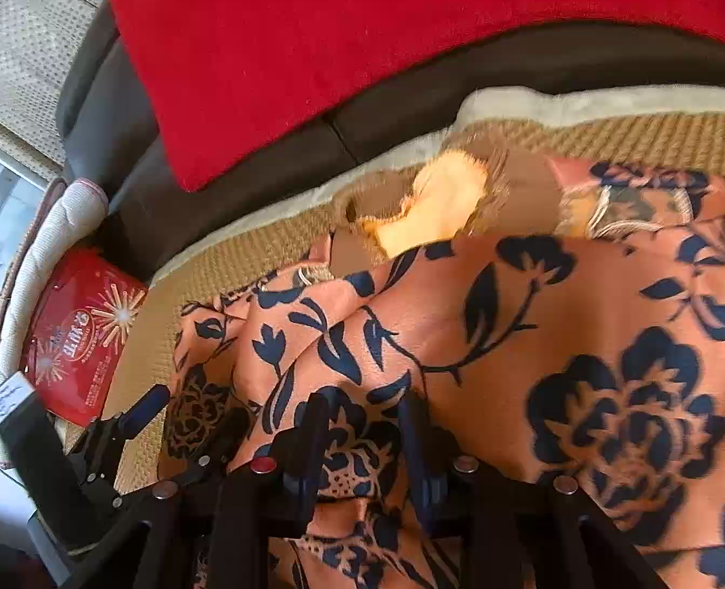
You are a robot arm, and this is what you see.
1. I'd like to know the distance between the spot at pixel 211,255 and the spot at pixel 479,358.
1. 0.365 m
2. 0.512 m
1.
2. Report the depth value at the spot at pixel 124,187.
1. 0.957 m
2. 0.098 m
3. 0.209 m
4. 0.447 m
4.
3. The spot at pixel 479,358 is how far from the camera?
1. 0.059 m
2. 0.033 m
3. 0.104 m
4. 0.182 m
3.
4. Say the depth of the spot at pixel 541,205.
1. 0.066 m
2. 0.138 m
2.
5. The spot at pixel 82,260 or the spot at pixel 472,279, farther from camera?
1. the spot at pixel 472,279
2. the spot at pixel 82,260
2.
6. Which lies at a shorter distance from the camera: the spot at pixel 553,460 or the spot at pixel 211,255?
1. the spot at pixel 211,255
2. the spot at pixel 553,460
2.
